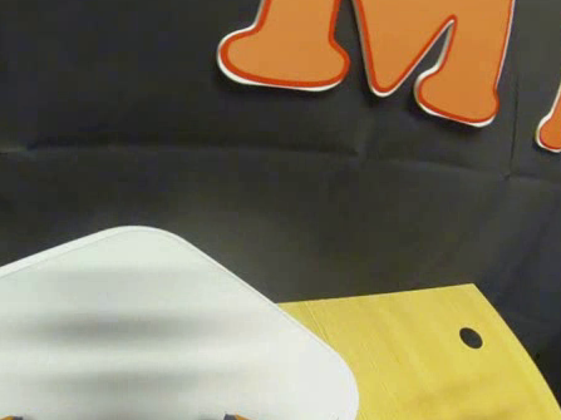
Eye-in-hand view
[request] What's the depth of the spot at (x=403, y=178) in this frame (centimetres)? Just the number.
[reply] 55.7
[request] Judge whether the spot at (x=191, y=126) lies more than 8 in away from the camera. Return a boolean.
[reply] True
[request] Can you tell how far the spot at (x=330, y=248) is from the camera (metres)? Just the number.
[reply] 0.615
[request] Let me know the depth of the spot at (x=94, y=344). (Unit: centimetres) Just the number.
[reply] 19.7
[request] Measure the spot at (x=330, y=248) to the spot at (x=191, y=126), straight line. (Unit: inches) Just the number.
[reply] 12.6
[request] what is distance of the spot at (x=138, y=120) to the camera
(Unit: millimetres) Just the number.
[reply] 362
